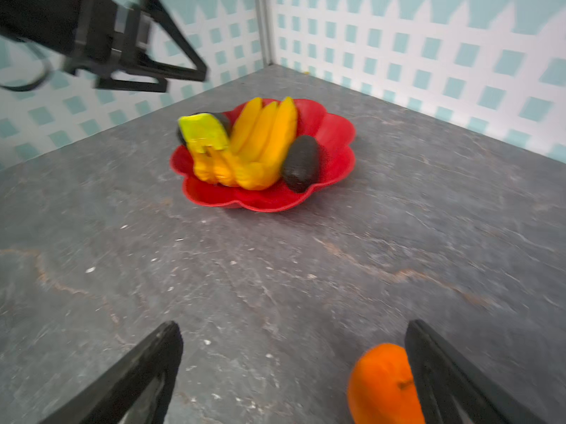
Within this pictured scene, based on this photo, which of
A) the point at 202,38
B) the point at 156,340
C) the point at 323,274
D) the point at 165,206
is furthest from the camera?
the point at 202,38

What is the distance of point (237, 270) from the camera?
0.871 ft

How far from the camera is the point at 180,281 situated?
26.5 cm

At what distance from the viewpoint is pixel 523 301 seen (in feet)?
0.694

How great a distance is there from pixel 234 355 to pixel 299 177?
0.613 feet

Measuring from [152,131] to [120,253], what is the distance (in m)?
0.284

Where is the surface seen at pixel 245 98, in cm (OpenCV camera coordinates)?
(-8.6, -24.8, 54.8)

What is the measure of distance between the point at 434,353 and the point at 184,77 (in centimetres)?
27.4

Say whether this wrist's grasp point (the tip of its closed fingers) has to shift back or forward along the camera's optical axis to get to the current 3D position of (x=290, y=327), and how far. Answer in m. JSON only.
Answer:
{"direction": "forward", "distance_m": 0.126}

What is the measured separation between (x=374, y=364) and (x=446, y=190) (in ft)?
0.795

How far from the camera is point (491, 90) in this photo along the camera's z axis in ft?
1.218

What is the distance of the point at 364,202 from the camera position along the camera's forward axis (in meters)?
0.307

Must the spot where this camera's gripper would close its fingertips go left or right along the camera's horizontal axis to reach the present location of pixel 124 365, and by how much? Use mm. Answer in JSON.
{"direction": "left", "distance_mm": 47}

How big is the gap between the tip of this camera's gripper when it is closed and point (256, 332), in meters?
0.141

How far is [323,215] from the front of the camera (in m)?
0.302

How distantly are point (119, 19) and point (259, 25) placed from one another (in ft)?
1.967

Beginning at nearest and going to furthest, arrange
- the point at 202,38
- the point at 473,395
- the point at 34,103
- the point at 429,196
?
the point at 473,395, the point at 429,196, the point at 34,103, the point at 202,38

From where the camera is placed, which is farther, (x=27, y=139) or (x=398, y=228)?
(x=27, y=139)

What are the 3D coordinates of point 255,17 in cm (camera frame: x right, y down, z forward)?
(-7.8, -52.2, 66.4)

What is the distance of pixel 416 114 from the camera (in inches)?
16.96

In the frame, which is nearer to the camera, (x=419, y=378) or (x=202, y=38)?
(x=419, y=378)

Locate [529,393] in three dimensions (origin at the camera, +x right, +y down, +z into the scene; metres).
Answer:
(0.182, 0.126, 0.173)

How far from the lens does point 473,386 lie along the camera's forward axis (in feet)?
0.202

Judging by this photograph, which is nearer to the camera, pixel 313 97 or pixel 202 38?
pixel 313 97

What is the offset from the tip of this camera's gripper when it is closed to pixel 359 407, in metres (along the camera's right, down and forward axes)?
(0.047, 0.073, 0.062)

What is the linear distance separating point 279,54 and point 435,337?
0.805 metres

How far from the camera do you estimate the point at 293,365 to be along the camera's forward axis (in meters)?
0.203
